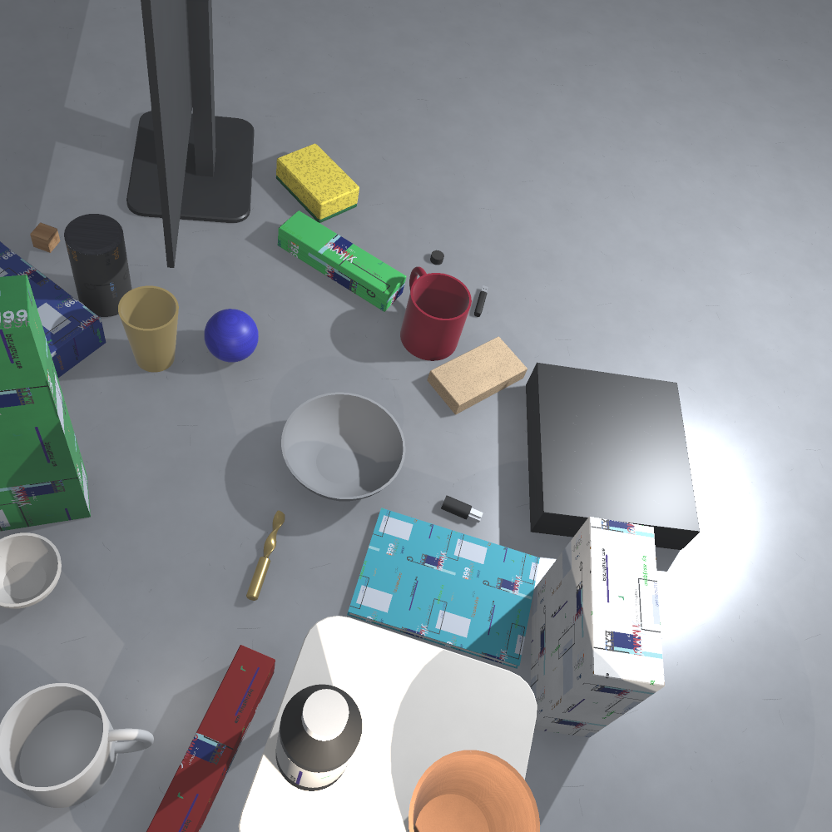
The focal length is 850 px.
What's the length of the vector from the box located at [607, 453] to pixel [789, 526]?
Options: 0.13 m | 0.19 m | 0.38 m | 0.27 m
0.27 m
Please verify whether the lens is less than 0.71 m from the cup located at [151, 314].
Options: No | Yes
No
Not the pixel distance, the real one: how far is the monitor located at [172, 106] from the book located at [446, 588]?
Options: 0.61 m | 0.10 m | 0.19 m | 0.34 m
0.61 m
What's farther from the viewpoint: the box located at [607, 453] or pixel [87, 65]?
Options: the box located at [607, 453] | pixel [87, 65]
pixel [87, 65]
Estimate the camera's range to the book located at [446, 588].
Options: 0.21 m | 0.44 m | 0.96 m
0.96 m
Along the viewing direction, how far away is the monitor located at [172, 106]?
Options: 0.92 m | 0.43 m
0.92 m
